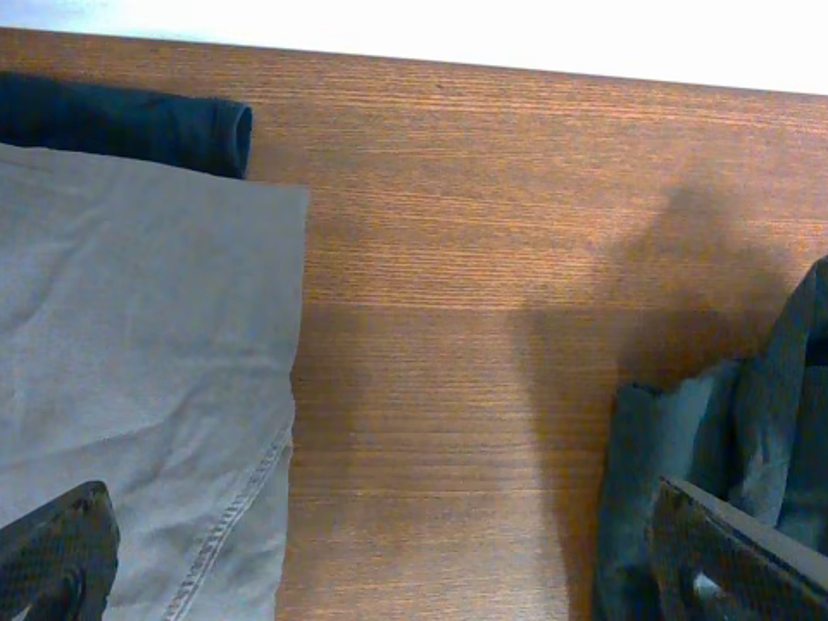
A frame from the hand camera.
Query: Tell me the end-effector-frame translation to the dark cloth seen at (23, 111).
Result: 18.2 centimetres left / 4.0 centimetres up / 22.2 centimetres forward
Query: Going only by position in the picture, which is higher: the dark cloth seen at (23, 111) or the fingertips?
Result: the dark cloth seen at (23, 111)
